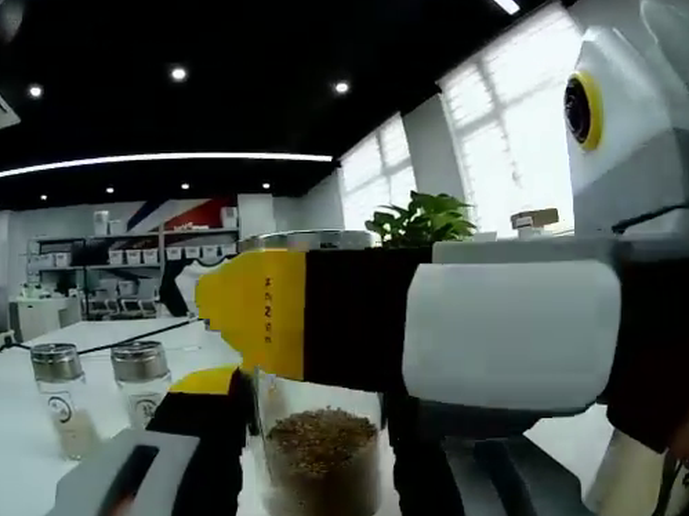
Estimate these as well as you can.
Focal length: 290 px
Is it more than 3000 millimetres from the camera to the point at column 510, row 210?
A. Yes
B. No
B
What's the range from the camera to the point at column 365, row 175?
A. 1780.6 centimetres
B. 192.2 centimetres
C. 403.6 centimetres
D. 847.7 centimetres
C
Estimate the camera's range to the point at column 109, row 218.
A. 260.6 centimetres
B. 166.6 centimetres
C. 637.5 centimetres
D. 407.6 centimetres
D
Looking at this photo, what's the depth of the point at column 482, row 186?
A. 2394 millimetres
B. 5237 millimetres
A
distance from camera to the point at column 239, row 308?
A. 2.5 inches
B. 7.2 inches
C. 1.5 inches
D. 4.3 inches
A
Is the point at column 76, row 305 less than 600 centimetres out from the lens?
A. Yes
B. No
A
